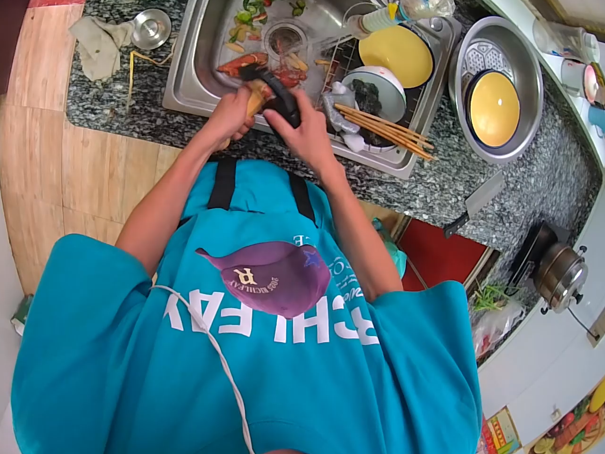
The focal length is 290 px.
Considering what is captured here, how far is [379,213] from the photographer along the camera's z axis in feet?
5.117

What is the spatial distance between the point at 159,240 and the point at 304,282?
21.4 cm

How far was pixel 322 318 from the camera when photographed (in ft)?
0.852

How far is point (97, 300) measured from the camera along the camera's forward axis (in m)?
0.217

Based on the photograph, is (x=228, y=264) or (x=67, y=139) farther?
(x=67, y=139)

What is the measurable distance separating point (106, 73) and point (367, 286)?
2.036 feet

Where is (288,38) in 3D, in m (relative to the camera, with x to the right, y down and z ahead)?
(-0.015, -0.473, 0.617)

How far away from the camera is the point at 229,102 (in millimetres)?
428

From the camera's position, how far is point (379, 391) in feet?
0.668

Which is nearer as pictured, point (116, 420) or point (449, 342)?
point (116, 420)

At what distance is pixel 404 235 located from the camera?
153.3 centimetres

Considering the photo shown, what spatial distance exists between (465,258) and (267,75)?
107.1cm

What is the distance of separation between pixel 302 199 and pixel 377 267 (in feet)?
0.546

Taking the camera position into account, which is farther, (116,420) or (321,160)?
(321,160)

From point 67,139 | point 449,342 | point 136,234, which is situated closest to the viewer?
point 449,342

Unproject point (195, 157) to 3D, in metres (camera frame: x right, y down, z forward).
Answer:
(-0.155, -0.102, 0.396)

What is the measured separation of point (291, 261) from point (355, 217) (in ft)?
0.535

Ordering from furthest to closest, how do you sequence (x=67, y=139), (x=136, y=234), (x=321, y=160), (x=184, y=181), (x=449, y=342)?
(x=67, y=139), (x=321, y=160), (x=184, y=181), (x=136, y=234), (x=449, y=342)

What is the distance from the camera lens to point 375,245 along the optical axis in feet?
1.392

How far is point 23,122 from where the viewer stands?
878 millimetres

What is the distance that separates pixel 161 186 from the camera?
1.202 ft

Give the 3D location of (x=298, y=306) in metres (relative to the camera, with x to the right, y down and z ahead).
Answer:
(-0.003, 0.077, 0.275)

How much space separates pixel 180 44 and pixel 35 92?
47.19 inches
